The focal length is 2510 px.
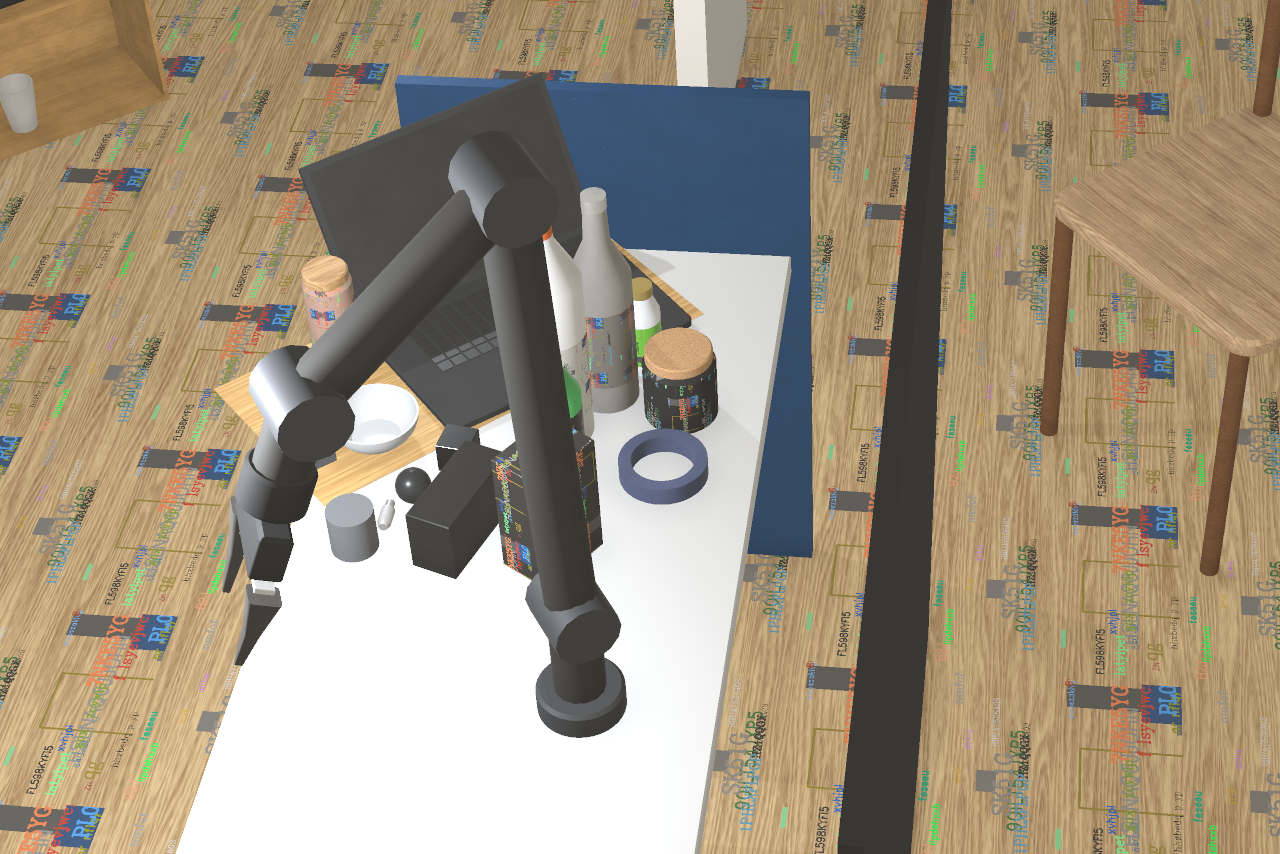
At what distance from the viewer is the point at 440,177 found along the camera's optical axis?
319.4 cm

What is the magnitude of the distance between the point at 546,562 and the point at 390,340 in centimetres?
37.8

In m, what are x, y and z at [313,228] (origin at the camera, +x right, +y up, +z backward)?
(-0.586, 0.356, -4.504)

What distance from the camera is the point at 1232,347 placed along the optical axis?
136.00 inches

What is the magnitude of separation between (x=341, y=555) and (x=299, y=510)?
0.58m

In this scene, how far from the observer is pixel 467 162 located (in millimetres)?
2205

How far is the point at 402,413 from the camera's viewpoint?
3.04 m

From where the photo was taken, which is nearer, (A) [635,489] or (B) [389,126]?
(A) [635,489]

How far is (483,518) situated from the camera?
9.397 feet

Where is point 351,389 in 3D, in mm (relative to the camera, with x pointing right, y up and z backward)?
(-258, 34, -2241)

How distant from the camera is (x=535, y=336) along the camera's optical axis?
230.2 centimetres

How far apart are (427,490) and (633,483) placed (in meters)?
0.24

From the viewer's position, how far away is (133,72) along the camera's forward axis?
4894 millimetres

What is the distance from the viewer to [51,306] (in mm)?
4375

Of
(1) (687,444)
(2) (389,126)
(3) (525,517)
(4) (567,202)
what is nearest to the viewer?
(3) (525,517)

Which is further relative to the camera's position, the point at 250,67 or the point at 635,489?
the point at 250,67

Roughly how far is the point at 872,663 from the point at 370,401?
117.5 cm
